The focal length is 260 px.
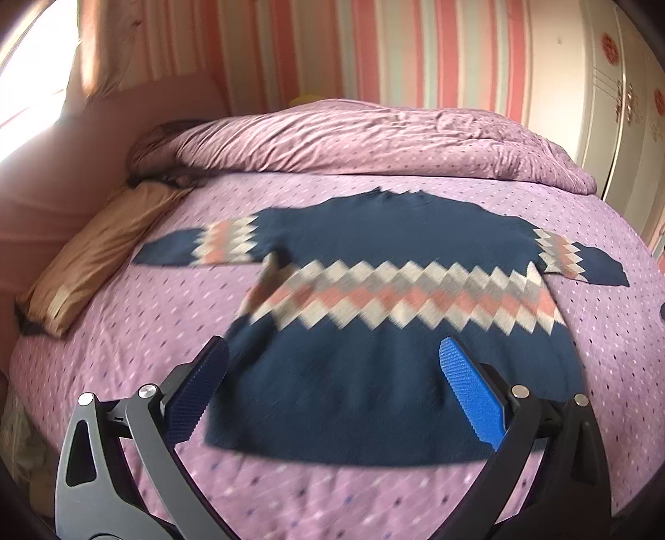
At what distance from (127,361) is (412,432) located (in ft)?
1.426

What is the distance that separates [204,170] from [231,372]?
859 mm

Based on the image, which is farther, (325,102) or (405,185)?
(325,102)

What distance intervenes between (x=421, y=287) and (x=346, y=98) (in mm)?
1517

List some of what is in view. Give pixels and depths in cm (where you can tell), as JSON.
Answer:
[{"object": "tan pillow", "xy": [103, 245]}, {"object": "bunched duvet", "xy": [353, 137], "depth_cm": 74.4}, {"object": "navy sweater", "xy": [395, 332], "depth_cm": 33.5}]

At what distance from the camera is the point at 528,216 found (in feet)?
1.830

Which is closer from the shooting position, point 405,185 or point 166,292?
point 166,292

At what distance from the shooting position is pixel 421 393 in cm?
26.1

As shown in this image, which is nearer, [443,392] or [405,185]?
[443,392]

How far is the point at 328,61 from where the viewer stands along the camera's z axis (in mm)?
1246

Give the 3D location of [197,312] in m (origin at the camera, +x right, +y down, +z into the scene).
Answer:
(-0.232, 0.078, 0.396)

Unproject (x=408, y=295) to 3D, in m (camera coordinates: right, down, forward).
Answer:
(0.118, 0.045, 0.386)

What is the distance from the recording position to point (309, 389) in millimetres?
281

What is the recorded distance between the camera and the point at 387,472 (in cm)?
20.5

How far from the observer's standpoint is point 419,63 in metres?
1.169

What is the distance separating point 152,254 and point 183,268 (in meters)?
0.145

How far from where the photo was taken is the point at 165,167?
83.5 centimetres

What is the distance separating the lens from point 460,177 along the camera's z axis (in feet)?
2.431
